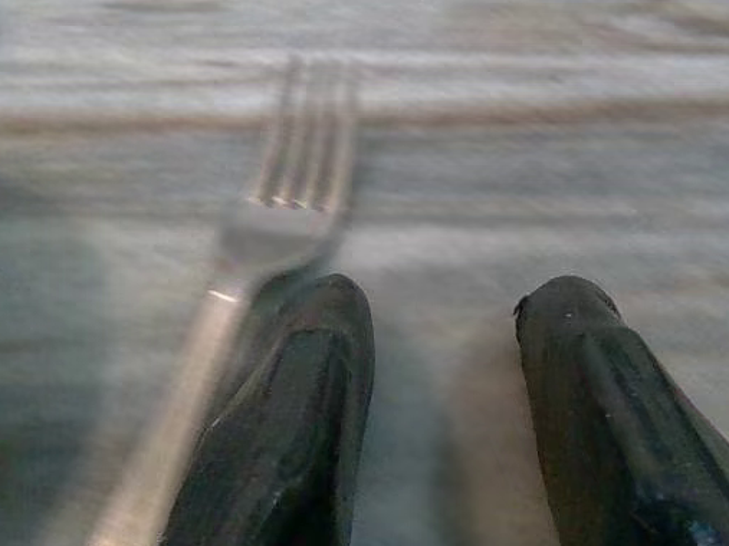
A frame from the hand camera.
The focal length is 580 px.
distance from camera to the point at x=514, y=390? (Unit: inches) Roughly is fine. Use a full sentence. The camera is separated from the point at x=514, y=390 by 4 inches.
What's the depth of the point at x=581, y=140 in this frame? (Unit: inches) Roughly is fine. Use a full sentence. The camera is separated from the point at x=581, y=140 by 5 inches.
Is the point at x=109, y=482 or the point at x=399, y=253 the nearer one? Use a full sentence. Comparing how far the point at x=109, y=482 and the point at x=399, y=253 are from the camera, the nearer is the point at x=109, y=482.
Tell me the distance from the viewpoint to the point at x=686, y=184. (Unit: inches) Roughly is fine. Use a full sentence. The distance from the camera to the point at x=686, y=184 is 5 inches.
How far does the point at x=75, y=380 sit from the point at x=581, y=140? (Unit: inches) Roughly is fine. Use a full sentence. The straight-line distance between the point at x=581, y=140 and the point at x=75, y=380 is 5 inches.
Estimate how far from the lens the point at x=75, y=380 is. (Unit: inches) Roughly is fine. Use a full sentence. The range from the camera to the point at x=75, y=380 is 4 inches.
